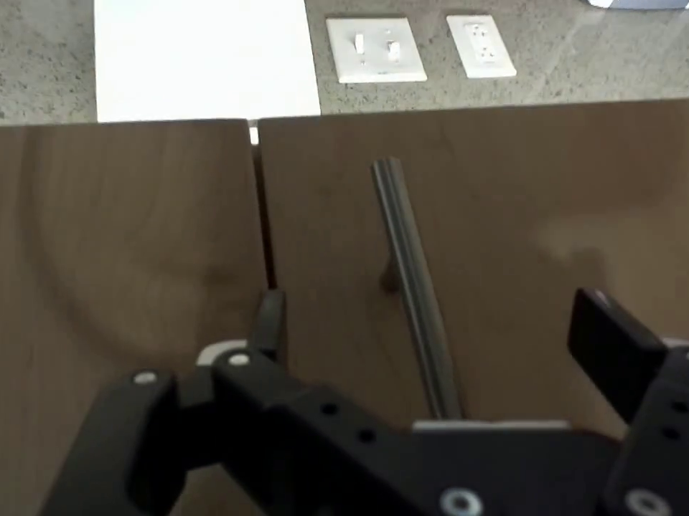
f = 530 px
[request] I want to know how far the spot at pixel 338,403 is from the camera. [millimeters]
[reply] 93 millimeters
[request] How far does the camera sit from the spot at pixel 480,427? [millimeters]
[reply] 97 millimeters
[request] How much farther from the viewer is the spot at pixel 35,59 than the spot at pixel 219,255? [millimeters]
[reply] 419 millimeters
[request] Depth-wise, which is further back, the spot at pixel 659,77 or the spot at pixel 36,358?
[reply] the spot at pixel 659,77
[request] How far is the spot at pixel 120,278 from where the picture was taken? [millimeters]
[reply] 196 millimeters
